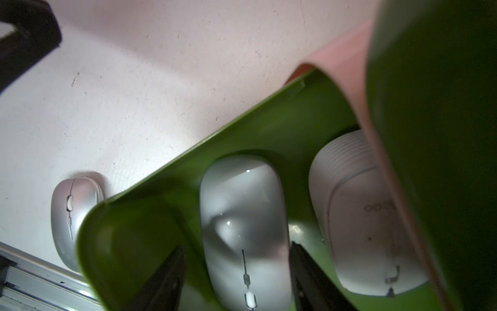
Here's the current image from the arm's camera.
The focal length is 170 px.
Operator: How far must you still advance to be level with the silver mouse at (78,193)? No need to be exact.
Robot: 9 centimeters.
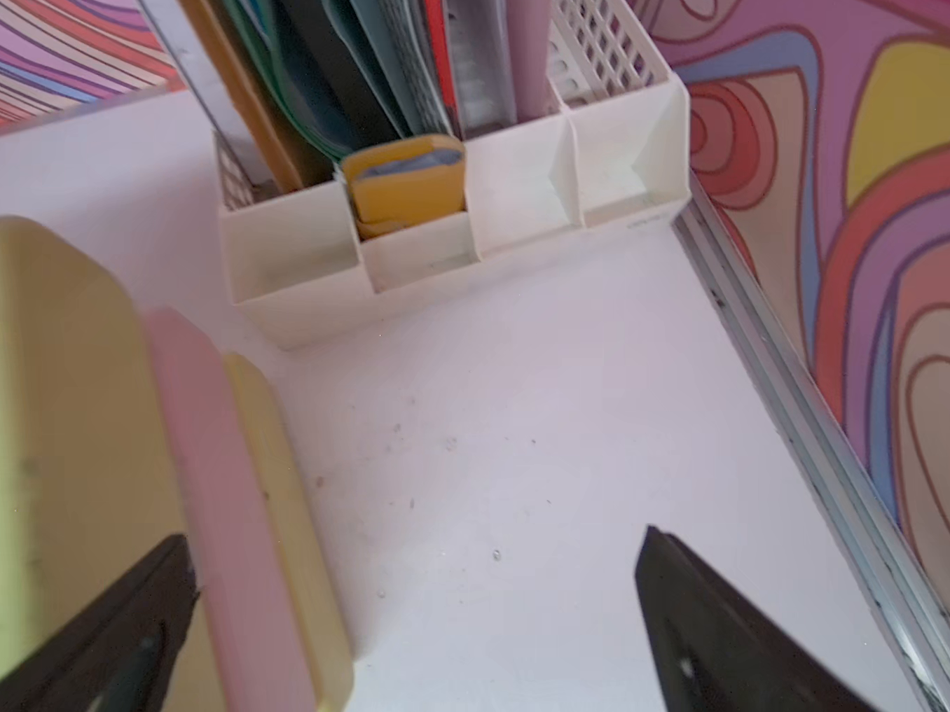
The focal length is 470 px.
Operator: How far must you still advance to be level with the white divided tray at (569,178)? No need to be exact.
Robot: 29 centimeters.
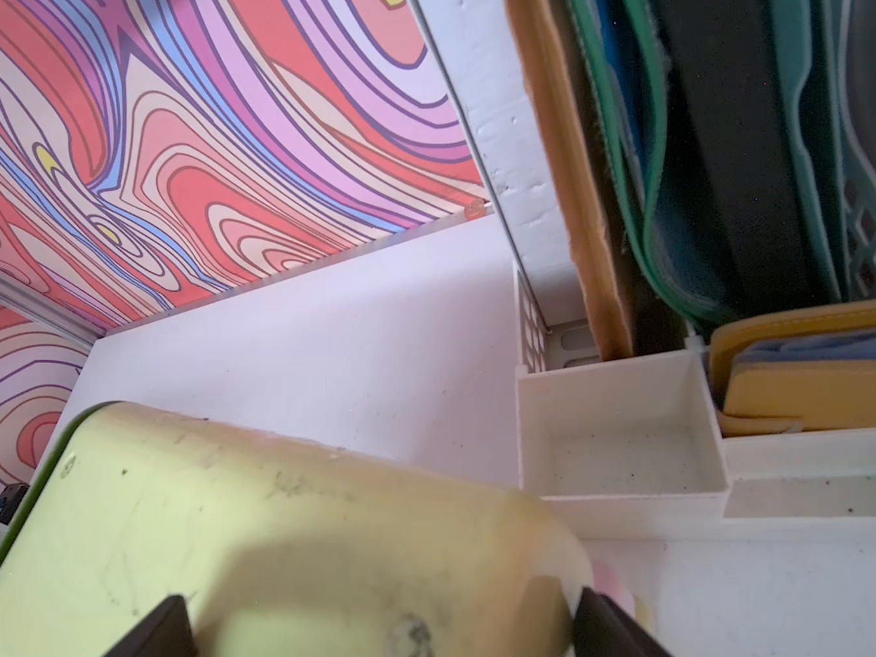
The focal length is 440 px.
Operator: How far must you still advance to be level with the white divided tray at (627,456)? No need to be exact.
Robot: 16 centimeters.
